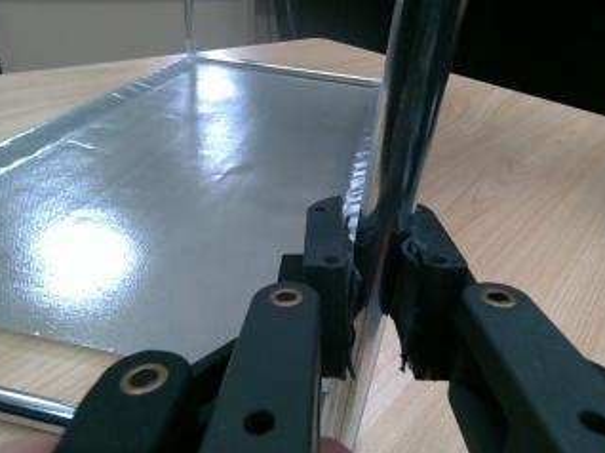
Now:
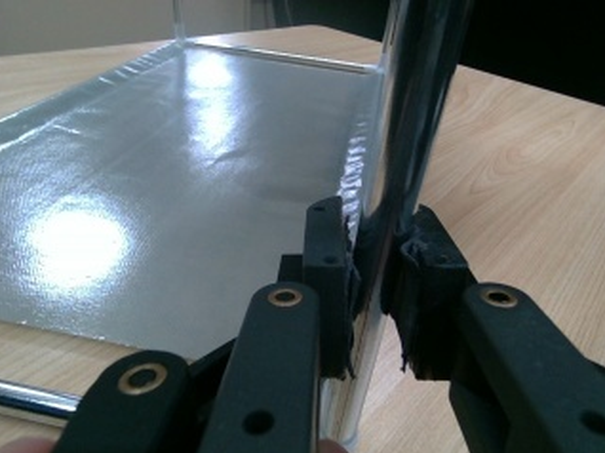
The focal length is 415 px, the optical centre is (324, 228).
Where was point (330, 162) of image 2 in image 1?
[335, 176]
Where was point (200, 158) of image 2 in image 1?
[209, 173]
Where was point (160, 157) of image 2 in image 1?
[171, 170]
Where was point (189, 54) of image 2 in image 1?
[199, 69]
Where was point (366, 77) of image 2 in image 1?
[372, 90]
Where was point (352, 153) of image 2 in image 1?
[358, 167]
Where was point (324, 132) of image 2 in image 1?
[329, 144]
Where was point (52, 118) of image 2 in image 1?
[67, 134]
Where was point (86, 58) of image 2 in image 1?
[97, 73]
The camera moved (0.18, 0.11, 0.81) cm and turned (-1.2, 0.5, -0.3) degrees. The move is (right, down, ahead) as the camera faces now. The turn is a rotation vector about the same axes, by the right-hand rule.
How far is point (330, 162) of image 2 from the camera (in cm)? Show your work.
Same point in image 1: (335, 176)
Lens distortion: small
Corrected for the turn = (335, 176) rotated by (1.2, -0.5, 0.3) degrees = (332, 167)
Parallax in y = 167 - 162 = 5 px, too small to triangulate
Estimated depth: about 31.0 cm
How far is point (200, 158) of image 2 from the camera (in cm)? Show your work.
Same point in image 1: (209, 173)
Lens distortion: small
Corrected for the turn = (209, 173) rotated by (1.2, -0.5, 0.3) degrees = (205, 163)
Parallax in x = 205 - 200 = 5 px, too small to triangulate
Estimated depth: about 29.5 cm
